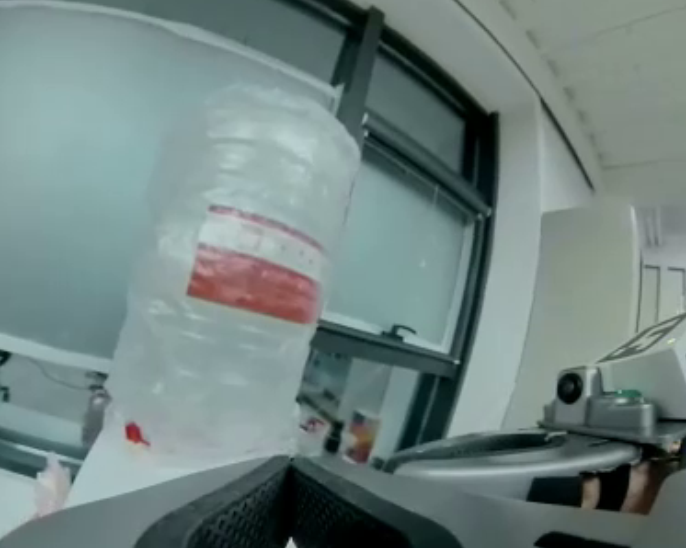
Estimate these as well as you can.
[request] I'm trying to figure out if the bottle at <241, 296> or point <89, 392> is closer to the camera. Which? Return JSON.
[reply] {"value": "bottle at <241, 296>"}
[request] Work out how far point <142, 271> is from the camera's viewpoint. Use mm. No need to be exact. Return JSON.
[reply] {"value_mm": 247}
[request] Please determine how far apart point <429, 216> and point <247, 333> are. Use mm. No need to be exact. Return JSON.
[reply] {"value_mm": 1172}
[request] What's the straight distance from point <245, 335> over to the bottle at <241, 296> (mm)? No need to be exact. Return JSON.
[reply] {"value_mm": 41}
